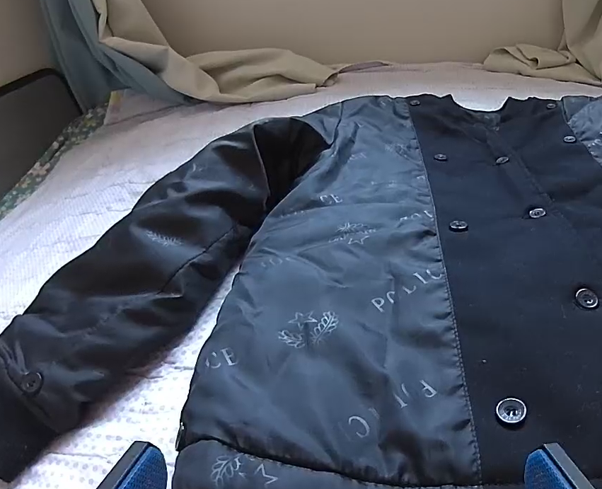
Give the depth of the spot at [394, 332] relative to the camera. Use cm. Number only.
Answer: 22.4
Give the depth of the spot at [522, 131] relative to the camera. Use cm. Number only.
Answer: 47.3
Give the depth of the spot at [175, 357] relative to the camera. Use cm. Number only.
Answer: 26.7
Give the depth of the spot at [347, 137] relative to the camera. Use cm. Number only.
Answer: 45.5
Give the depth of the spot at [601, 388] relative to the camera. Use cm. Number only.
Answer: 15.9
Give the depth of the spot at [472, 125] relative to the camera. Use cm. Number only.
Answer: 51.2
